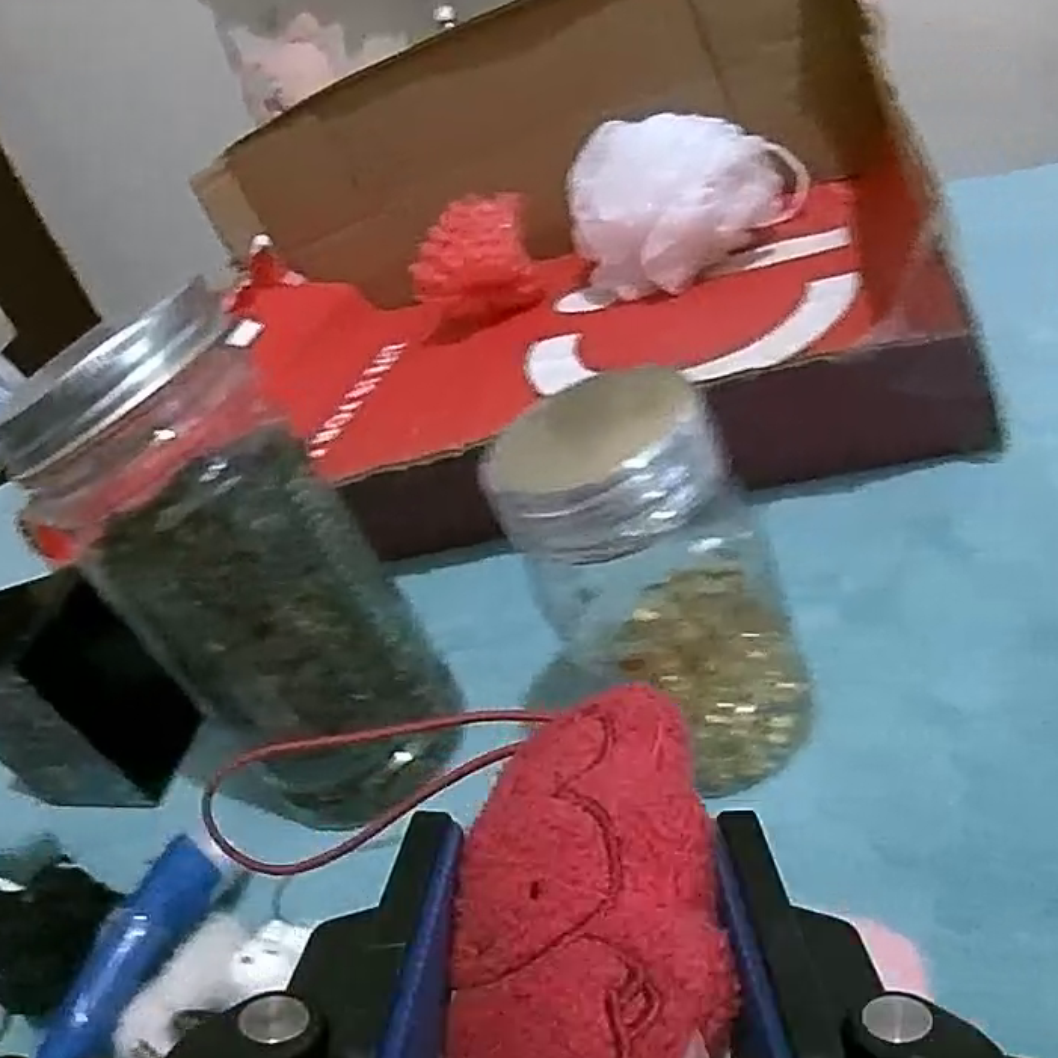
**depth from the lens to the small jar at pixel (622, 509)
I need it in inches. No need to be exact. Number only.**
6

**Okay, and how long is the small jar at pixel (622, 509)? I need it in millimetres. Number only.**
84

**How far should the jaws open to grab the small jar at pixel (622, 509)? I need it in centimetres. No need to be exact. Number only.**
4

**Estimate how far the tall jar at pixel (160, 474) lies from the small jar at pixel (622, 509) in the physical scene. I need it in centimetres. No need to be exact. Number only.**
9

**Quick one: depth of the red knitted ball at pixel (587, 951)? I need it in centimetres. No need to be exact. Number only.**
9

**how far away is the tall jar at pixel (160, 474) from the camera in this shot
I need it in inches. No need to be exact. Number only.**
6

